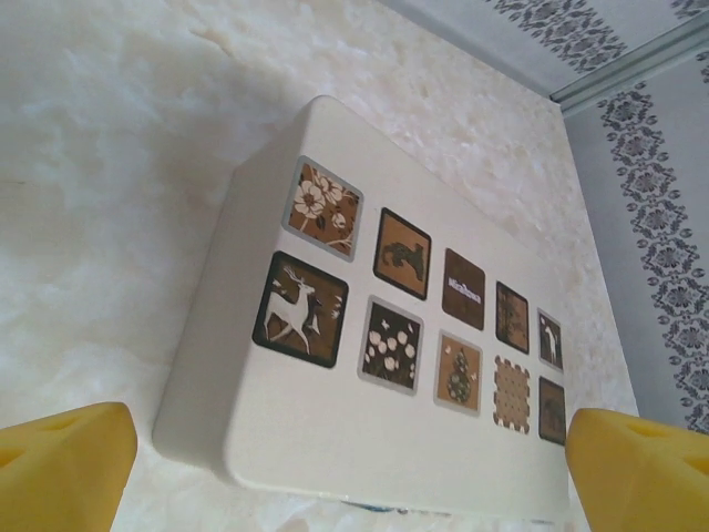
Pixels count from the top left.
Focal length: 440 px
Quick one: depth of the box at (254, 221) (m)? 0.204m.
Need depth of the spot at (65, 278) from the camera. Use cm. 19.7cm.
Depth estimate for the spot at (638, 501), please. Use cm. 7.3cm.
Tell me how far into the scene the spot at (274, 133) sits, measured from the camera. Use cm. 29.7cm.
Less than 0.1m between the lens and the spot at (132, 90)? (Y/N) N.
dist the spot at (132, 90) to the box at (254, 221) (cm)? 11.2cm.
